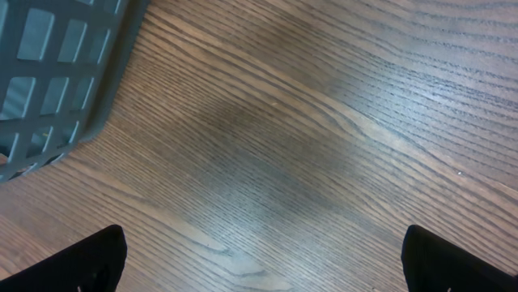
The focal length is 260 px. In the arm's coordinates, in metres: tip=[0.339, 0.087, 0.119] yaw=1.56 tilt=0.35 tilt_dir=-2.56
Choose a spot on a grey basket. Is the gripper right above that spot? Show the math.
Grey basket: at (40, 108)
Where the gripper would land: (290, 162)
Error right in the picture ≈ -0.149 m
Error up in the picture ≈ 0.044 m
Picture right, in the arm's axes = (cos(yaw), sin(yaw)) = (cos(1.56), sin(1.56)) = (0.011, 1.000)
Picture up, in the arm's axes = (-sin(yaw), cos(yaw)) = (-1.000, 0.011)
Move = error right × picture right + error up × picture up = -0.149 × (0.011, 1.000) + 0.044 × (-1.000, 0.011) = (-0.046, -0.149) m
Target = tip + move = (0.339, 0.087) + (-0.046, -0.149) = (0.293, -0.062) m
Distance to move = √((-0.046)² + (-0.149)²) = 0.156 m
Lined up (within 0.02 m)? 0.156 ≥ 0.02, so no
